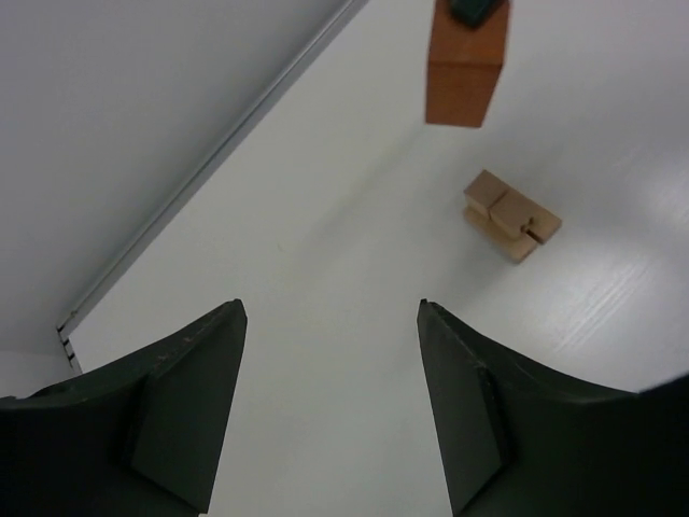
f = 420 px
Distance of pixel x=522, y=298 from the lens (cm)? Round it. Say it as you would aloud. thirty-nine centimetres
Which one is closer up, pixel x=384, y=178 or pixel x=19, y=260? pixel x=384, y=178
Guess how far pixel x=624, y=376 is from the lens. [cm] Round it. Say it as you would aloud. thirty-four centimetres
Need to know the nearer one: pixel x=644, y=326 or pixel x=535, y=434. pixel x=535, y=434
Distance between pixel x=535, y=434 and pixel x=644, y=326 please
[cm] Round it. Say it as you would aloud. thirty-six centimetres
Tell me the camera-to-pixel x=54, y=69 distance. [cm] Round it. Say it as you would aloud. forty-eight centimetres
